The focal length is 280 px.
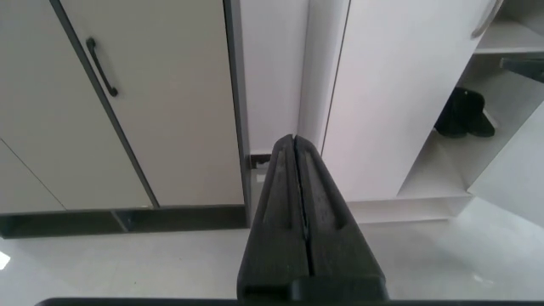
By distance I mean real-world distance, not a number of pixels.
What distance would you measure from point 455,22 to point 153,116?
53.9 cm

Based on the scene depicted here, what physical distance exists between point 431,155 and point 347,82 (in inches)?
20.86

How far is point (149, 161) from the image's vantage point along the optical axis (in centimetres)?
59.4

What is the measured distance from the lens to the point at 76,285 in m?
0.709

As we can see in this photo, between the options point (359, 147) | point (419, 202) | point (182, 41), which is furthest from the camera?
point (419, 202)

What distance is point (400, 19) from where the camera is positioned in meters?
0.436

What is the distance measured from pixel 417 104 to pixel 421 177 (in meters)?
0.338

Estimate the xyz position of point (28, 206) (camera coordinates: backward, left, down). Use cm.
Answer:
(-67.5, 59.6, 12.0)

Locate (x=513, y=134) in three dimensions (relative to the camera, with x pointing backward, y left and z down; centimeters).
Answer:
(-63.3, -55.9, -5.2)

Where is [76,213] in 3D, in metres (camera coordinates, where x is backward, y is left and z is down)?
(-0.823, 0.581, 0.169)

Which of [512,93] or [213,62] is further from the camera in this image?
[512,93]

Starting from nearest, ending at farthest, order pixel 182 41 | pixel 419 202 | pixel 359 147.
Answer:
1. pixel 182 41
2. pixel 359 147
3. pixel 419 202

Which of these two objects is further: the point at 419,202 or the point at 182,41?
the point at 419,202

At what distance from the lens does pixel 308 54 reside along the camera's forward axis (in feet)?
2.146

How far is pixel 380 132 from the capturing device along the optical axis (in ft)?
1.963

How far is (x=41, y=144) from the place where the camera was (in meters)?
0.547

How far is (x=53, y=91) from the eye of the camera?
1.541ft

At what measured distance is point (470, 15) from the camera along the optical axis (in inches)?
17.36

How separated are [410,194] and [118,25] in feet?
2.551

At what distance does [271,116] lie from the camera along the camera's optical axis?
86.6 cm

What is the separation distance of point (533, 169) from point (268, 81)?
0.686 metres

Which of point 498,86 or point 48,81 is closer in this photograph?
point 48,81

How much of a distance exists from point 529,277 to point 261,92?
901mm
